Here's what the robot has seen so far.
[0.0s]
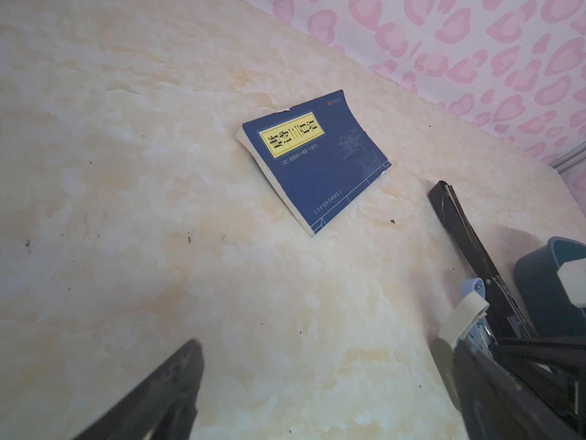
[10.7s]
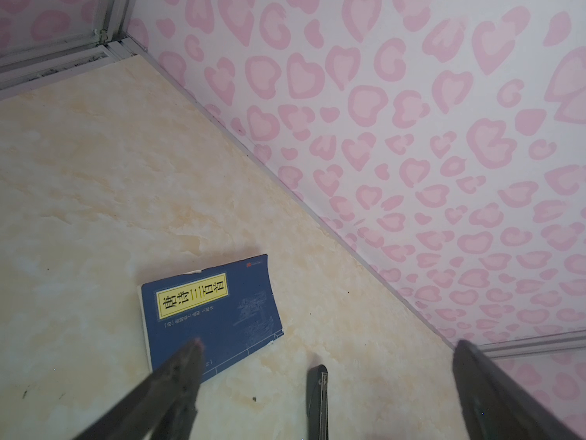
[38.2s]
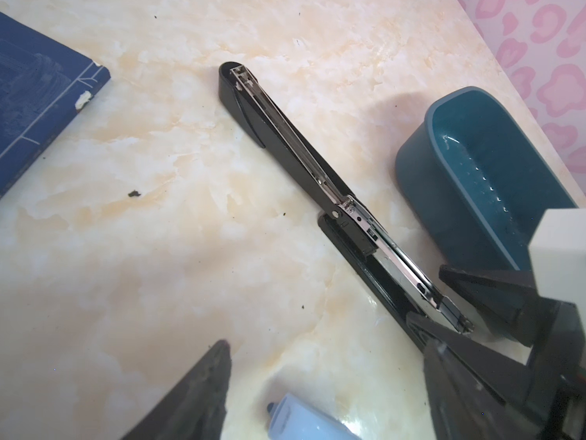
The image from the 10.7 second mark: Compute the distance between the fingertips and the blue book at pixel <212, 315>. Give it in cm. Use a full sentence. Distance from the claw tips to the blue book at pixel <212, 315> is estimated at 32.2 cm.
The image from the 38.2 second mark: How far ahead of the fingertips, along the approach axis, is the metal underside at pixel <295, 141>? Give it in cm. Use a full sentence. The forward offset of the metal underside at pixel <295, 141> from the gripper's fingertips along the gripper's axis is 14.9 cm.
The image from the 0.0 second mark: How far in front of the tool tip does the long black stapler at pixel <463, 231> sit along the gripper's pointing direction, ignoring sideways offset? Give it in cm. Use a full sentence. The remaining forward travel before the fingers are even with the long black stapler at pixel <463, 231> is 24.6 cm.
